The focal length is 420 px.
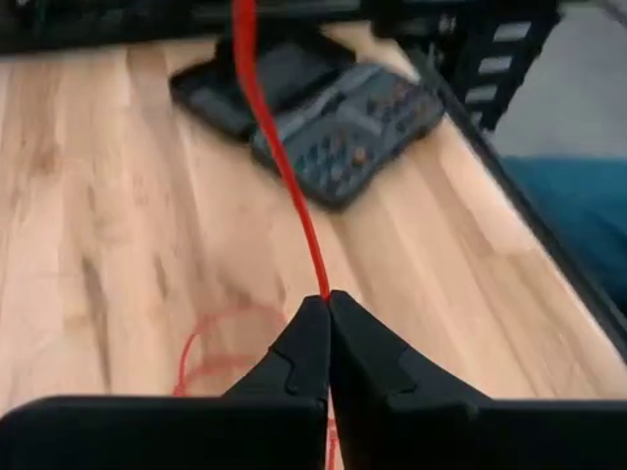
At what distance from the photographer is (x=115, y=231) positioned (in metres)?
0.275

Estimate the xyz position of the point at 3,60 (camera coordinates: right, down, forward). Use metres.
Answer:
(-0.278, -0.156, 0.362)

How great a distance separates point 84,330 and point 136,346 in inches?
1.28

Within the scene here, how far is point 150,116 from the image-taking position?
0.341 metres

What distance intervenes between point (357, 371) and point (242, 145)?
0.283 m

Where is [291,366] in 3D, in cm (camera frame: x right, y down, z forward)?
(-0.3, 2.0, 6.6)

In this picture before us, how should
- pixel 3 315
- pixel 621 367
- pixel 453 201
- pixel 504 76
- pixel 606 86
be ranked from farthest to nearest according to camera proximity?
pixel 606 86
pixel 504 76
pixel 453 201
pixel 621 367
pixel 3 315

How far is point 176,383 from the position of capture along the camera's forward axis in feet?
0.737

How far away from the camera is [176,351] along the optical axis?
0.234 meters

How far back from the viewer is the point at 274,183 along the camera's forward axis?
314 millimetres

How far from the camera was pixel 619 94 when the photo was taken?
1.766 m

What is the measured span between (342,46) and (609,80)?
1.913 m

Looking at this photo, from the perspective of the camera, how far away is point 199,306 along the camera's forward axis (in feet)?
0.826

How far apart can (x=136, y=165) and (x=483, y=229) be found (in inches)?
10.21

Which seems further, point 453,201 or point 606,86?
point 606,86

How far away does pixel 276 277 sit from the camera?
269 millimetres

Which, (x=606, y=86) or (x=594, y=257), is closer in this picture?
(x=594, y=257)
